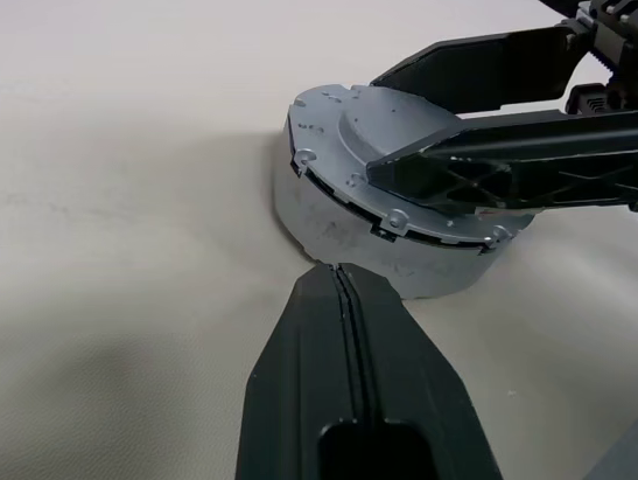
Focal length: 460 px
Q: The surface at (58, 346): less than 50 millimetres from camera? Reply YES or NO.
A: NO.
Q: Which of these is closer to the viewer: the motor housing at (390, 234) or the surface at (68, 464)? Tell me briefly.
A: The surface at (68, 464), I think.
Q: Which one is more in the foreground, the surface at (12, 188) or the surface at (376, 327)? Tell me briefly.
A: Should be the surface at (376, 327).
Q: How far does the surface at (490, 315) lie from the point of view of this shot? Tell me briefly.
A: About 161 millimetres.
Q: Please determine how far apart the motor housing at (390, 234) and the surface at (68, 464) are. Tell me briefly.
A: 98 millimetres
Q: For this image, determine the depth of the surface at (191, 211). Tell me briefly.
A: Looks like 152 millimetres.
